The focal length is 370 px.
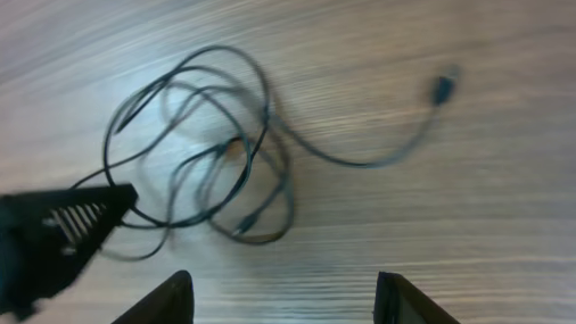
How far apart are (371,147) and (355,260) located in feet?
0.335

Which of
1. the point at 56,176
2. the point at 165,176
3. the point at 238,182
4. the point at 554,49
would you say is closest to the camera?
the point at 554,49

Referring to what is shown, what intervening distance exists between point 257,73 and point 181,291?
29.0cm

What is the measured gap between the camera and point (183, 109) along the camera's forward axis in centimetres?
38.0

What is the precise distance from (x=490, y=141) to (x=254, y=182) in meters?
0.207

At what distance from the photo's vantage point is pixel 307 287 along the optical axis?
0.346m

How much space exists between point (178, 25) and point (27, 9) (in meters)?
0.224

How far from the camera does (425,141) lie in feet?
0.997

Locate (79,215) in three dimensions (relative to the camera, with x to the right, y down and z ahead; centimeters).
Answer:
(-13.6, 3.5, 24.0)

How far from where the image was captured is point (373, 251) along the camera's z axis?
1.061 feet

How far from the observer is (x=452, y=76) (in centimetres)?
29.4

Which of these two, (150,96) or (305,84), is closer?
(305,84)

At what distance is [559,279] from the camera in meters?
0.277

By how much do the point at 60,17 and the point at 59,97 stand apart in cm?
9.4

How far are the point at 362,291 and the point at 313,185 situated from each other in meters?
0.103

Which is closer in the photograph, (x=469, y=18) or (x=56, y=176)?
(x=469, y=18)

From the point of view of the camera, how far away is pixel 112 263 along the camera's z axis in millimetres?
424

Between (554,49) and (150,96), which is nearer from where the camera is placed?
(554,49)

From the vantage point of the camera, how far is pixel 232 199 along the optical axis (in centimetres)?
36.7

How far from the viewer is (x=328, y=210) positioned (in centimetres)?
33.5

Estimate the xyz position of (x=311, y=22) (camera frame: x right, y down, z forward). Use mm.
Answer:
(21, -126, 330)

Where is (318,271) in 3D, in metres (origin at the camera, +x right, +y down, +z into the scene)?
(0.028, 0.101, 0.342)

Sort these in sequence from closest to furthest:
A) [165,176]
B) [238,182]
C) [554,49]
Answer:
[554,49]
[238,182]
[165,176]
